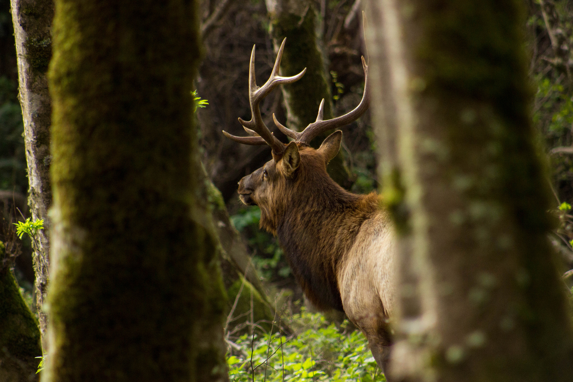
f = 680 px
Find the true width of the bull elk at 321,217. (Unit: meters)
It's about 0.54m across.
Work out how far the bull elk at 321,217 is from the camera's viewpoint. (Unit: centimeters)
347cm or so.
